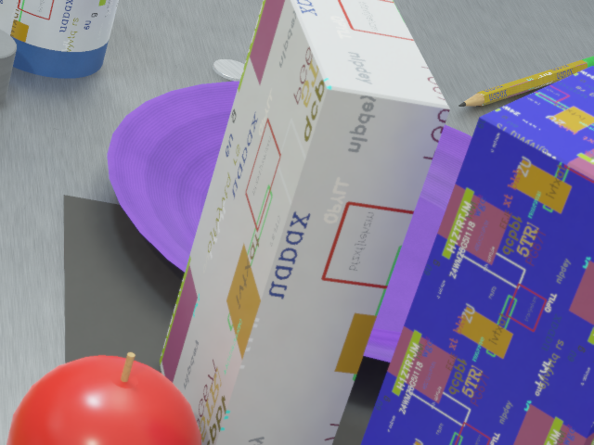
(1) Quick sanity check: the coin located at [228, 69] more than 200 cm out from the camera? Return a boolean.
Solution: False
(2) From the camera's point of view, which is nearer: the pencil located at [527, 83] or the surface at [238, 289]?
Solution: Checking the pencil located at [527, 83] against the surface at [238, 289], the one with less depth is the surface at [238, 289].
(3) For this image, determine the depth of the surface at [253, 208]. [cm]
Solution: By my estimate, the surface at [253, 208] is 62 cm from the camera.
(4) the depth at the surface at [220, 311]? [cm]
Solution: Along the camera's viewing axis, the surface at [220, 311] is 64 cm out.
